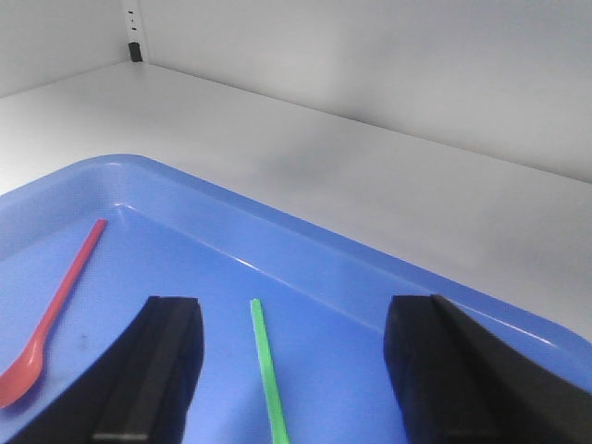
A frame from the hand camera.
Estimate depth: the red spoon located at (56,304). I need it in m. About 0.234 meters
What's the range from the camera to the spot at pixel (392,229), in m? About 0.291 meters
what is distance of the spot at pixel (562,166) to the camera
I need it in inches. About 13.6 inches
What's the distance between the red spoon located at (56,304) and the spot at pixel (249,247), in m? About 0.102 meters
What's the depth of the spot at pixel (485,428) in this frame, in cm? About 7.1 centimeters
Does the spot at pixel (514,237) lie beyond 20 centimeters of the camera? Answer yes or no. Yes
